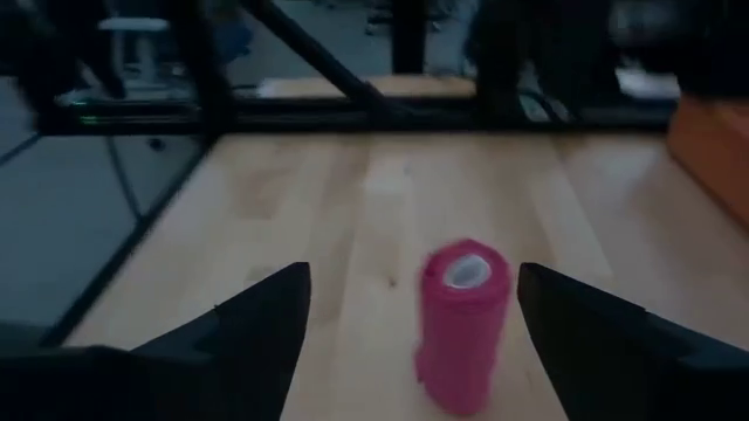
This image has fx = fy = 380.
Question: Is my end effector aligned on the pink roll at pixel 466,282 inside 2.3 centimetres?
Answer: no

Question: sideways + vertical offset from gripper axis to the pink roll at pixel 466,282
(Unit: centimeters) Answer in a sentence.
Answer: Aligning the claw with the pink roll at pixel 466,282 in gripper coordinates takes 3.0 centimetres right and 3.6 centimetres down.

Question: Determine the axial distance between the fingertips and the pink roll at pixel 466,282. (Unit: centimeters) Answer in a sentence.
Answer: In the gripper's forward direction, the gap from the tips to the pink roll at pixel 466,282 measures 5.7 centimetres.

